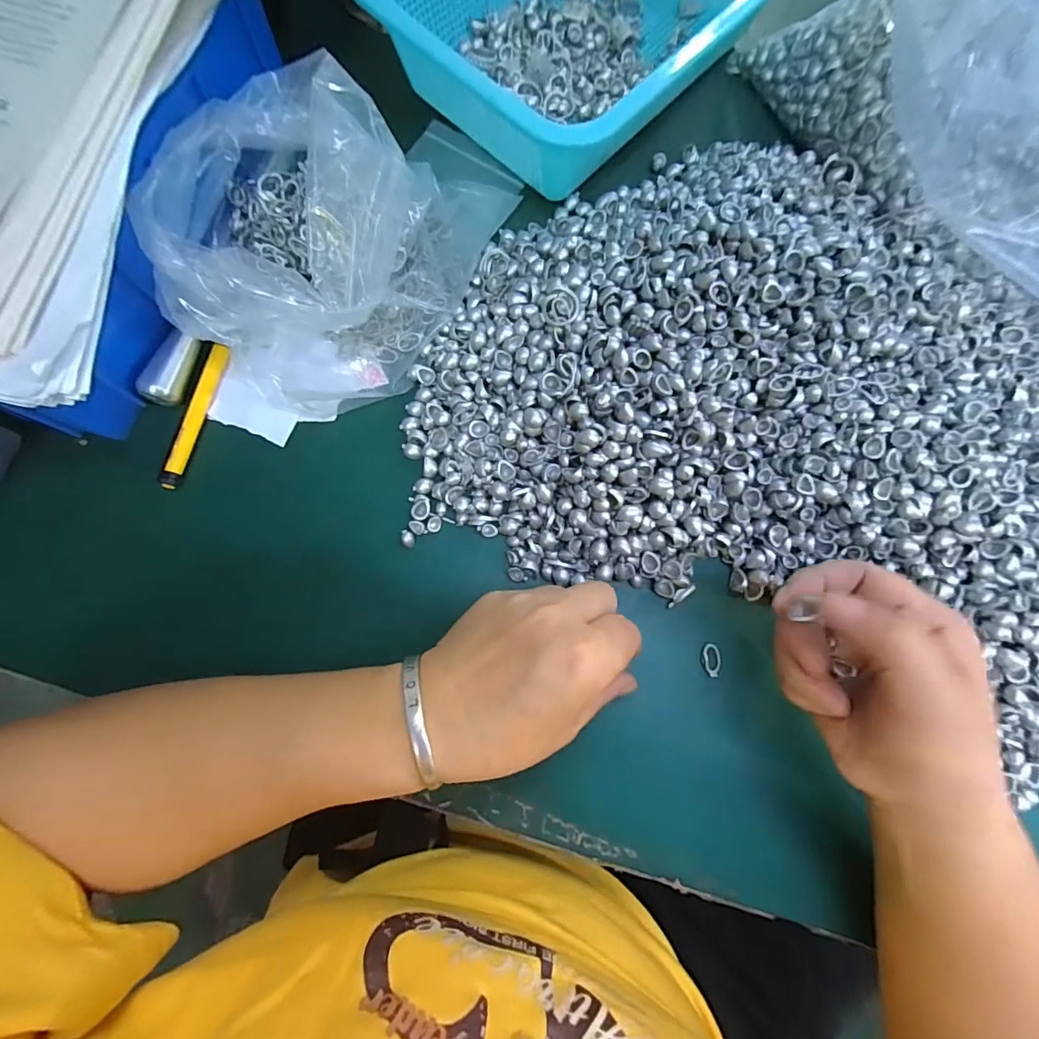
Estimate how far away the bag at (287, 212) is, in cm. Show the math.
Endpoints: (164, 141), (406, 382)
Physical size ≈ 18.8 cm
Size in pixels = √((406 − 164)² + (382 − 141)²) = 342 px
Focal length ≈ 500 px
Distance = focal length × physical size ÷ size in pixels = 500 × 18.8 ÷ 342 = 27.5 cm
